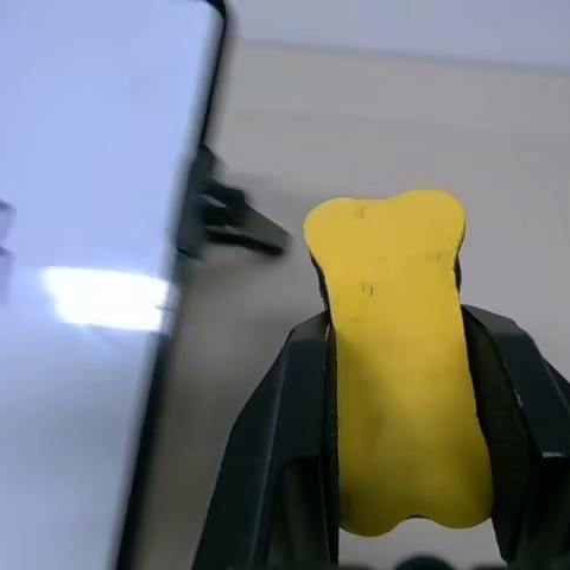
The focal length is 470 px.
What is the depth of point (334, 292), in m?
0.093
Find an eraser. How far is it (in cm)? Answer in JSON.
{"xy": [400, 355], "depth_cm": 8.5}
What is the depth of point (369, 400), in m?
0.081
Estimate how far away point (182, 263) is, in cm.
15.5
